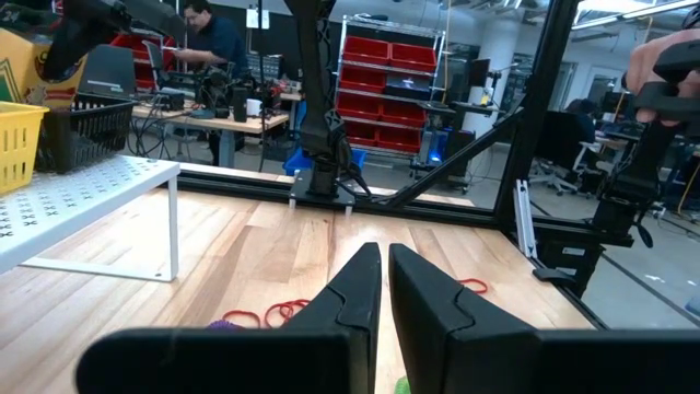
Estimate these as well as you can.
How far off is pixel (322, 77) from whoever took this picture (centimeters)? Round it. 58 centimeters
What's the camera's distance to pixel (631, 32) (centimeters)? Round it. 385 centimeters
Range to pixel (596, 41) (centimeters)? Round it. 396 centimeters
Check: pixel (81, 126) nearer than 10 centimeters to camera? no
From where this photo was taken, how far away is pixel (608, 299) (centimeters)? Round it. 217 centimeters
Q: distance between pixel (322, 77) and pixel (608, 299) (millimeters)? 2420 millimeters
